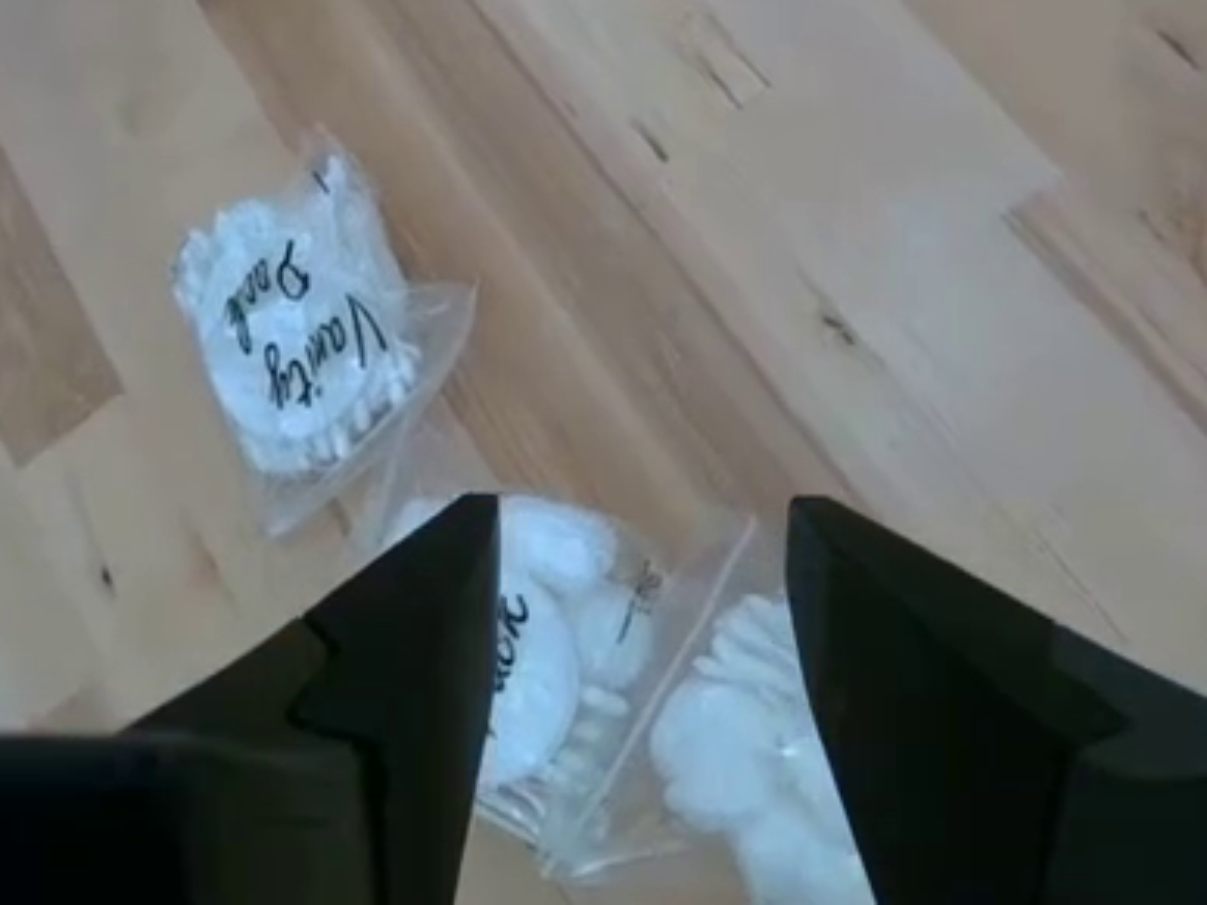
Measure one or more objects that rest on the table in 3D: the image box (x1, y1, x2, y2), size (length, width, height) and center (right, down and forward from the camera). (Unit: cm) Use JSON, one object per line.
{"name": "clear plastic bag", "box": [174, 137, 476, 535], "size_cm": [8.9, 7.9, 4.1], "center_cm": [-8.6, -3.1, 28.5]}

